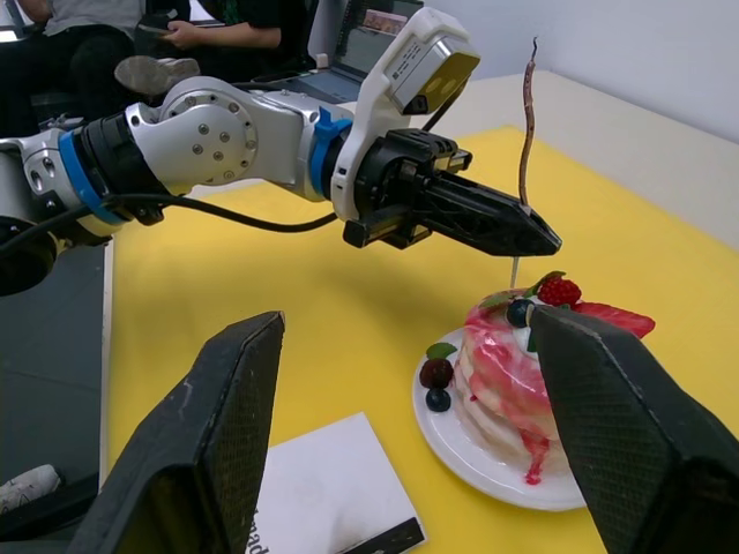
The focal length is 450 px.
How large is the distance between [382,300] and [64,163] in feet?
0.710

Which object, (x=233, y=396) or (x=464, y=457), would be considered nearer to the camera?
(x=233, y=396)

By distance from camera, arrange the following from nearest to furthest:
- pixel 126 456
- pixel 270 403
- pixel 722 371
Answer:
pixel 126 456, pixel 270 403, pixel 722 371

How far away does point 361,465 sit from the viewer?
0.230m

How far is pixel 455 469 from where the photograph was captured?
224 millimetres

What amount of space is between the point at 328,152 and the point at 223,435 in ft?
0.740

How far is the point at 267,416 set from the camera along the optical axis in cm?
8.9

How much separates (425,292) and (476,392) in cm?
12.7

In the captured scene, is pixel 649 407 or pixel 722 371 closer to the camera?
pixel 649 407

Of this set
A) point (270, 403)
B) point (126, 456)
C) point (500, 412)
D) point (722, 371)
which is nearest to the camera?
point (126, 456)

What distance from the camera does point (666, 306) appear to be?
33.8 cm

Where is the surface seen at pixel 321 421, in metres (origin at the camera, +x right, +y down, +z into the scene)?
(-0.026, 0.079, 0.252)

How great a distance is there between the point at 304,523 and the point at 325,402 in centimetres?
7.1

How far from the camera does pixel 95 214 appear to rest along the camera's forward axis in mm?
264

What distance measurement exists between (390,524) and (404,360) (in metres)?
0.104

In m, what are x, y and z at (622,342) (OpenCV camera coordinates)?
(0.042, 0.010, 0.075)

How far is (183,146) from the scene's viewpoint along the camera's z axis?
0.846ft

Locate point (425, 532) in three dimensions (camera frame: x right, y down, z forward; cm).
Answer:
(2.6, 11.6, 20.8)

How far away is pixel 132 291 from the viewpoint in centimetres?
34.2

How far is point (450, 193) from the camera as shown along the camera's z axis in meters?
0.241

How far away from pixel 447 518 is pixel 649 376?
6.87 inches

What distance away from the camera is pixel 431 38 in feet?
0.700

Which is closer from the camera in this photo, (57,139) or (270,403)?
(270,403)
